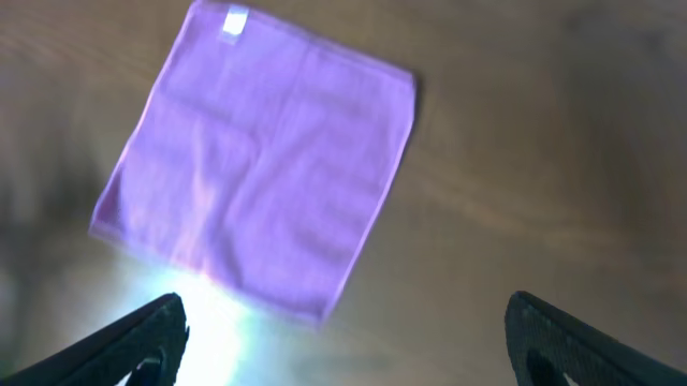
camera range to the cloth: 397 mm.
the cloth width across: 295 mm.
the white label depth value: 410 mm.
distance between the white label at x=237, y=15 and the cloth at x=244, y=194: 213 mm.
